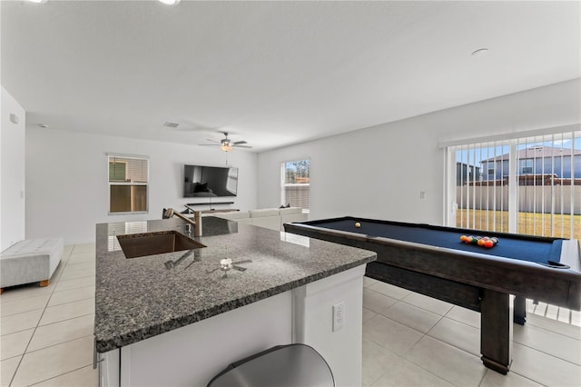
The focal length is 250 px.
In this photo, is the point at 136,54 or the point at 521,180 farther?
the point at 521,180

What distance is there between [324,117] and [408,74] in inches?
69.1

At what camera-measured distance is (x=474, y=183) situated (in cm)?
367

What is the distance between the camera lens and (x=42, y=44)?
7.20 ft

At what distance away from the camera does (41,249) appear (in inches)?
128

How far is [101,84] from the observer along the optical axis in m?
2.97

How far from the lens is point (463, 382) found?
1614 millimetres

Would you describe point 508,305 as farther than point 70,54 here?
No

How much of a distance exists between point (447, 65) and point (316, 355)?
2931 millimetres

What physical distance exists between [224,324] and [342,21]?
2.14 meters

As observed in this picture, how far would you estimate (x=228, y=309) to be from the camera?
0.70 metres

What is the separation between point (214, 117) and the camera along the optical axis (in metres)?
4.31

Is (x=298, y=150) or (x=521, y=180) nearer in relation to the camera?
(x=521, y=180)

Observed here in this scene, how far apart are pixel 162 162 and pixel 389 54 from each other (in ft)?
19.1

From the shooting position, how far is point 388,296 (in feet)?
9.59

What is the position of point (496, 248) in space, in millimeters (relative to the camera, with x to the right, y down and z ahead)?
(1709, 457, 2078)

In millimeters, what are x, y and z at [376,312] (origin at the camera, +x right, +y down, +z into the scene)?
(877, 1212, 2557)

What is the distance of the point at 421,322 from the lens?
7.74ft

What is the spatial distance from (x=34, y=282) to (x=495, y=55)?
5.77m

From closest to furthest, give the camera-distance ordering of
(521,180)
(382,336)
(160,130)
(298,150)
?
1. (382,336)
2. (521,180)
3. (160,130)
4. (298,150)

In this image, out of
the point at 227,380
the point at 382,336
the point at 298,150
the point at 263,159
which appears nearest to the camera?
the point at 227,380

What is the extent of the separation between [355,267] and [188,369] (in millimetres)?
739

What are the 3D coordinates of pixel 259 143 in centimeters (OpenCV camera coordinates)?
(-83, -132, 665)
